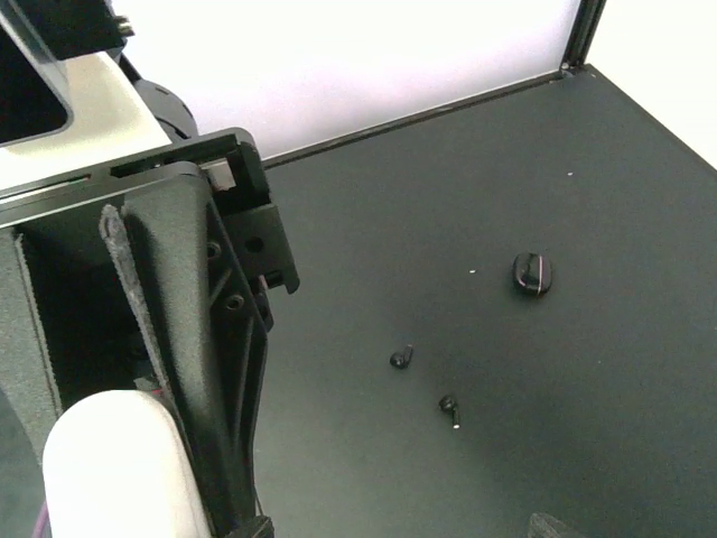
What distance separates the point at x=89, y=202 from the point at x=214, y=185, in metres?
Roughly 0.035 metres in a straight line.
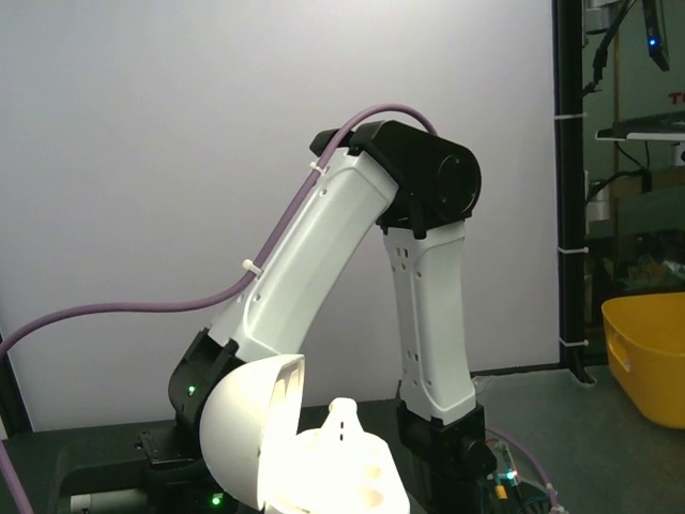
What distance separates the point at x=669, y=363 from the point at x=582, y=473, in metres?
Roughly 0.173 metres in a straight line.
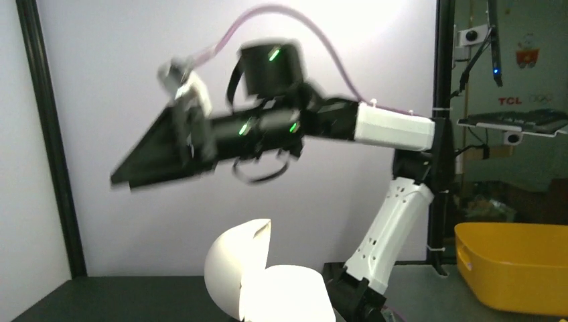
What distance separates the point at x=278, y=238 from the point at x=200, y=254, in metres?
Roughly 0.227 metres in a straight line.
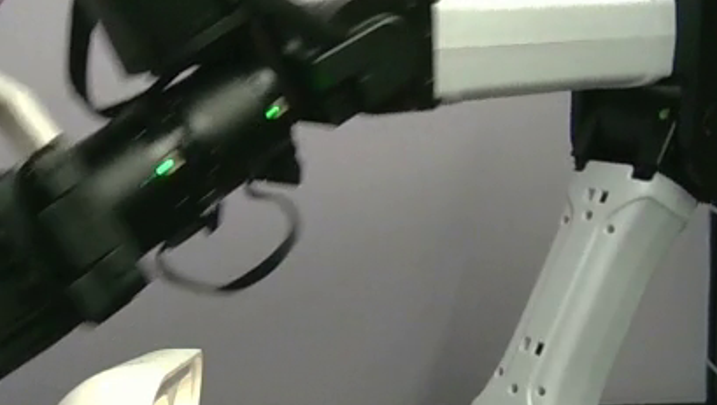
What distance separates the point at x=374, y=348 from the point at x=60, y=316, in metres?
Roughly 0.567 metres in a straight line.
